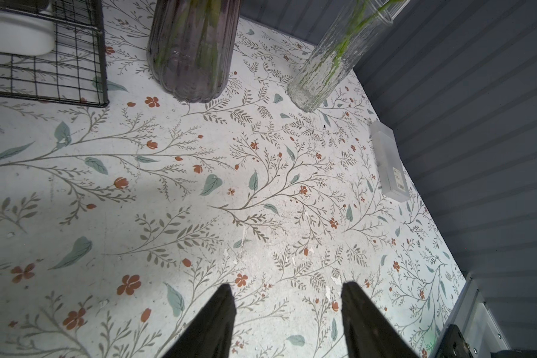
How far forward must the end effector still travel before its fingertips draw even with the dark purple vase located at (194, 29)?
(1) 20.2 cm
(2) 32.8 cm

(1)

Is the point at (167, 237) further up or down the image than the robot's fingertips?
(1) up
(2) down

(1)

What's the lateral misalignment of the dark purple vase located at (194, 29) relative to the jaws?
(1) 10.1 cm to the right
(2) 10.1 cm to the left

(2)

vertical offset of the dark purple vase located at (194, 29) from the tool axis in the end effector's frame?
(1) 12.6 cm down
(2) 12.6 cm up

(2)

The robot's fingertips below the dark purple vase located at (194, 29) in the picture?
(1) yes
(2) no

(1)

